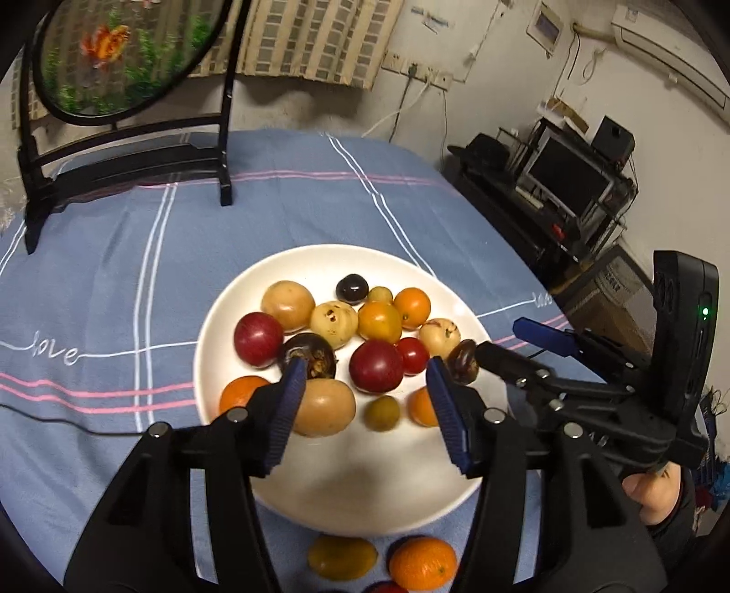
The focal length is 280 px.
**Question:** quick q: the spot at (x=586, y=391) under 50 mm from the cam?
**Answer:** Nope

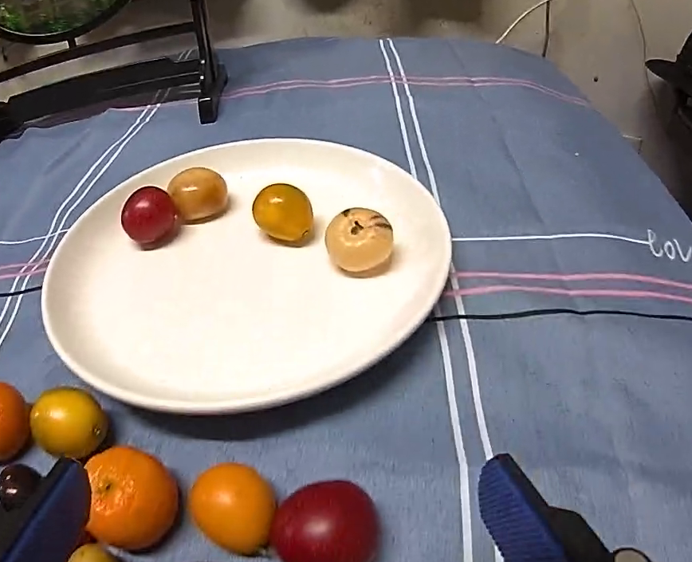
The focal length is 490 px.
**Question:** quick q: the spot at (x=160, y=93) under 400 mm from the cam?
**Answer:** Nope

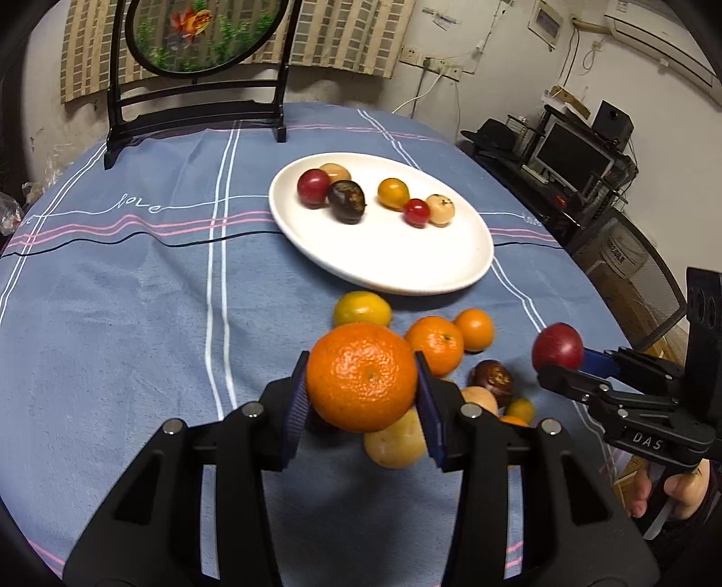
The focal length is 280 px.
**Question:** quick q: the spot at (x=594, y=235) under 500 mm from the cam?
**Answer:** Nope

